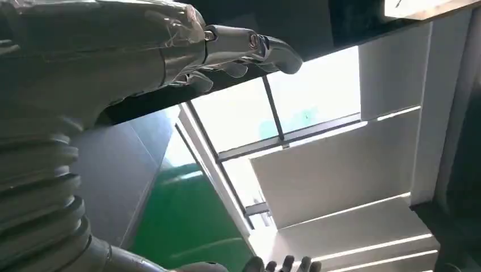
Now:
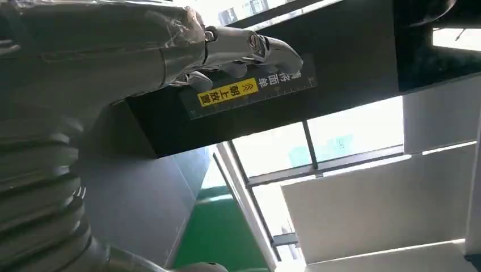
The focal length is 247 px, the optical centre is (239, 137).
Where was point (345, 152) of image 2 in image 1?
[309, 122]
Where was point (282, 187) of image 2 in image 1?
[251, 160]
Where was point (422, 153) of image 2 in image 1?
[377, 119]
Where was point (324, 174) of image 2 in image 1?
[290, 145]
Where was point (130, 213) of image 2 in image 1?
[89, 176]
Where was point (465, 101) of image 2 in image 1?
[412, 69]
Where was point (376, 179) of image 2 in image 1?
[337, 146]
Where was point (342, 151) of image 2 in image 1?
[307, 121]
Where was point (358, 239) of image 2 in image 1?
[323, 202]
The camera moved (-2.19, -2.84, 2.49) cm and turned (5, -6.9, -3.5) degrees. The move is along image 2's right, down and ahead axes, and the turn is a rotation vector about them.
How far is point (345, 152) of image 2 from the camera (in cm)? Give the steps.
Match in image 1: (309, 122)
Lens distortion: small
Without the rotation = (309, 122) rotated by (-5, 6.9, 3.5) degrees = (343, 149)
Shift in y = 149 - 152 = -3 px, too small to triangulate
Depth ≈ 237.8 cm
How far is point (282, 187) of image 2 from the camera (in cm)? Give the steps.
Match in image 1: (251, 160)
Lens distortion: small
Without the rotation = (251, 160) rotated by (-5, 6.9, 3.5) degrees = (279, 184)
Shift in x = 279 - 282 = -3 px, too small to triangulate
Depth ≈ 239.3 cm
